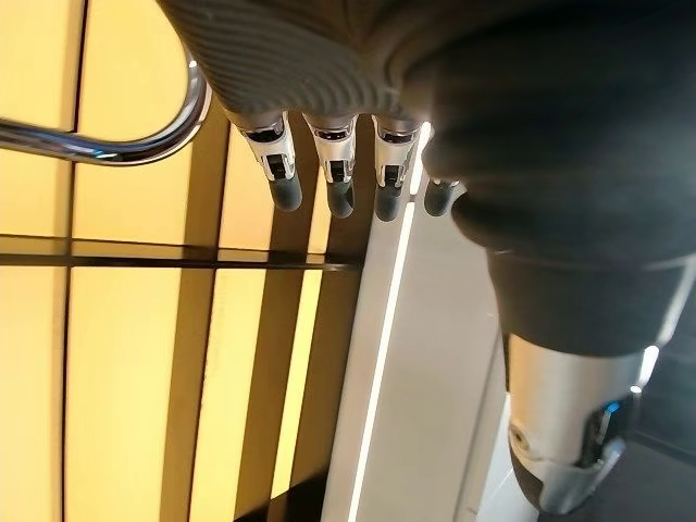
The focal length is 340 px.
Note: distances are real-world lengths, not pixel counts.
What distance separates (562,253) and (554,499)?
59 mm

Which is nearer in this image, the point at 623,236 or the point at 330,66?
the point at 623,236

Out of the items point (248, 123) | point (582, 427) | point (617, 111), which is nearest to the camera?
point (617, 111)

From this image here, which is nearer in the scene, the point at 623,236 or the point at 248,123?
the point at 623,236

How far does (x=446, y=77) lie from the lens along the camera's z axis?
5.6 centimetres

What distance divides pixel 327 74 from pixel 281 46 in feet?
0.04

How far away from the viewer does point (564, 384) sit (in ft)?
0.22

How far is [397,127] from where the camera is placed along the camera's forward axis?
0.436 feet

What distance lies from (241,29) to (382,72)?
0.097 ft

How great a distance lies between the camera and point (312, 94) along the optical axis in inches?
3.37

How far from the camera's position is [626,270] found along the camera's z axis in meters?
0.06

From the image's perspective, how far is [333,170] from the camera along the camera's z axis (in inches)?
6.63

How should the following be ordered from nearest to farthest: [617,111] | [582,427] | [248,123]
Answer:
[617,111] < [582,427] < [248,123]

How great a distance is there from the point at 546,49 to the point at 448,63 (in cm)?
1.4

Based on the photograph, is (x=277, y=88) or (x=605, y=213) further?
(x=277, y=88)

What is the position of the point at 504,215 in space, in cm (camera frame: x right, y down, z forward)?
(2.6, -1.2, 6.1)

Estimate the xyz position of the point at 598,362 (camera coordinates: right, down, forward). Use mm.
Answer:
(44, 15, 62)

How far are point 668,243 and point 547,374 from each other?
3.1 cm

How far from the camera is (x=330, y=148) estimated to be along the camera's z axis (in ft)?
0.51

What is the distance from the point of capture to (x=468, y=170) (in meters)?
0.06

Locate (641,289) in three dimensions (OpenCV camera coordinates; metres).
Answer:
(0.047, 0.002, 0.056)

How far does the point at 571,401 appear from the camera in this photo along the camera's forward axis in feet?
0.22

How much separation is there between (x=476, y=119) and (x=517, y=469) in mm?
80
